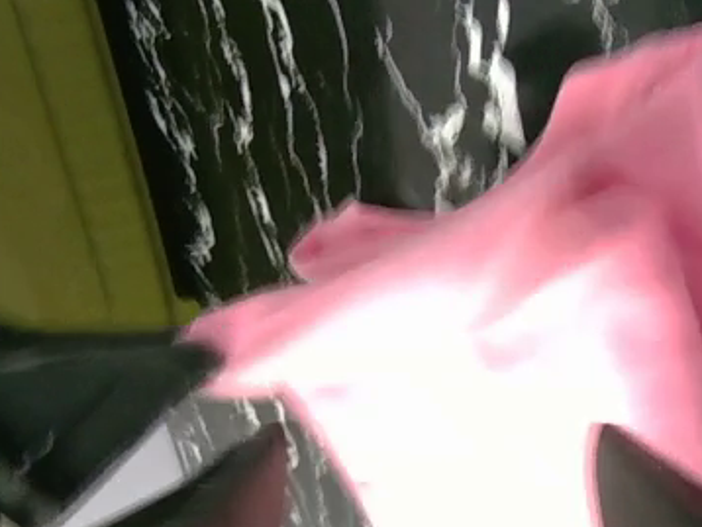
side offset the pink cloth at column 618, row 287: 1.8 inches right
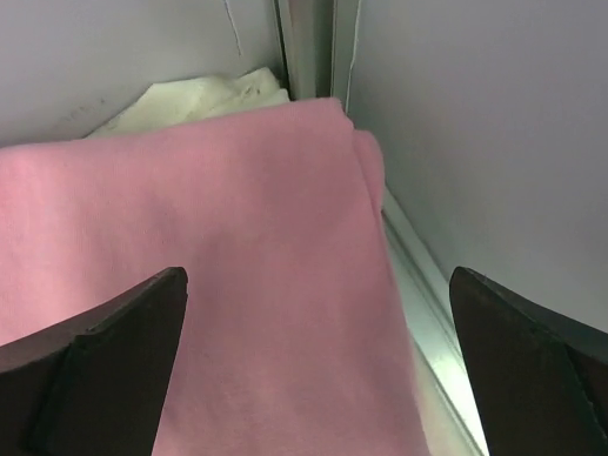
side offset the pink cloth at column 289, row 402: 0.4 inches left
